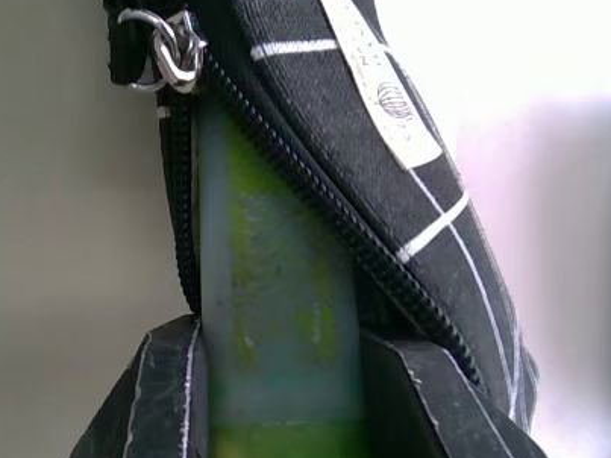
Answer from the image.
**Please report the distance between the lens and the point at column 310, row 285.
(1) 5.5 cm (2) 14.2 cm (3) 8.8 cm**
3

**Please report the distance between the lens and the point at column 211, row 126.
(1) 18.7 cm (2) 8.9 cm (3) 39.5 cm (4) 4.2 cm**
2

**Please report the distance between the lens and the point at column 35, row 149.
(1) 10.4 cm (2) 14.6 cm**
1

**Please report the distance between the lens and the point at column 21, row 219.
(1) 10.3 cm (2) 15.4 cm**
1

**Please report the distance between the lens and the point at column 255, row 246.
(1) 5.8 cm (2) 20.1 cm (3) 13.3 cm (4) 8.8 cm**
4

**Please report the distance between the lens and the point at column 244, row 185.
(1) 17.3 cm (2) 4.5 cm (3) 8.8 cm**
3

